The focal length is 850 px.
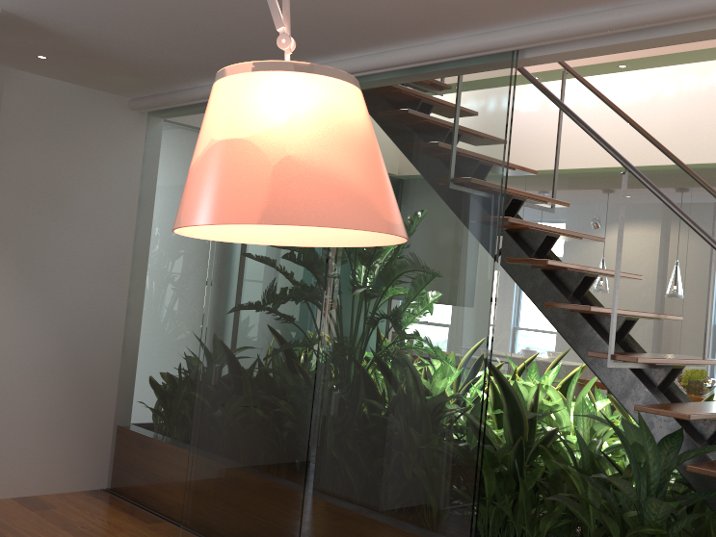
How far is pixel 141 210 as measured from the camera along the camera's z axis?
5120mm

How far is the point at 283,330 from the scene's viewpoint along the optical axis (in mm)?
4029

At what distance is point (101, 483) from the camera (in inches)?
200

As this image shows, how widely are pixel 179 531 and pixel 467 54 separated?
9.18 feet

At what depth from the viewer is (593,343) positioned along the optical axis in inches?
136

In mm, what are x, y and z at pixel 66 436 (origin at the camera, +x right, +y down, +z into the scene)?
(-1680, 970, 4912)

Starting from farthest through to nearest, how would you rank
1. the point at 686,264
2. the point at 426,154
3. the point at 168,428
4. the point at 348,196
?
1. the point at 686,264
2. the point at 168,428
3. the point at 426,154
4. the point at 348,196

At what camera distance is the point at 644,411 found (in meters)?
3.02

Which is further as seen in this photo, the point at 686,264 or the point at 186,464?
the point at 686,264

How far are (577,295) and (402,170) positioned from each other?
3.07ft

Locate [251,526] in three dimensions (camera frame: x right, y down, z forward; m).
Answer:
(-0.51, 1.23, 4.07)

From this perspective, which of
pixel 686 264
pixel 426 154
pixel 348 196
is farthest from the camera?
pixel 686 264

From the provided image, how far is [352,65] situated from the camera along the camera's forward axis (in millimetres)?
3708

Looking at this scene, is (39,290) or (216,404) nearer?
(216,404)

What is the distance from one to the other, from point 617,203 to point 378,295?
2599 mm

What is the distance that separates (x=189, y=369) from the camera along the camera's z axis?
15.1 feet

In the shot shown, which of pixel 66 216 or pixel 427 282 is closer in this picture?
pixel 427 282

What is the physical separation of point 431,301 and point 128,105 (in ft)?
8.54

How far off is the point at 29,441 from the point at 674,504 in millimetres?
3498

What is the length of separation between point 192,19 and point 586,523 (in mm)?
2447

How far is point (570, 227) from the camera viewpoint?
5.82 metres

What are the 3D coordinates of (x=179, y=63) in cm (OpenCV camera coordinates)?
(-87, -100, 414)

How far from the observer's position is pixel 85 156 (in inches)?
193
